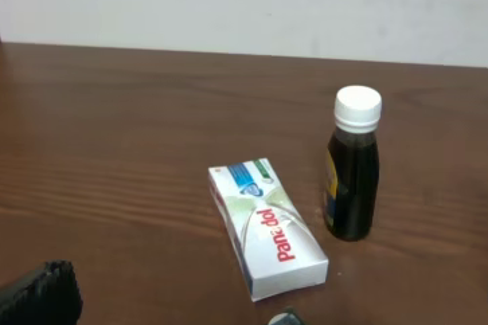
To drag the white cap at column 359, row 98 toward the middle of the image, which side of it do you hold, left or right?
left
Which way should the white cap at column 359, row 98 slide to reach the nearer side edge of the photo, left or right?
right
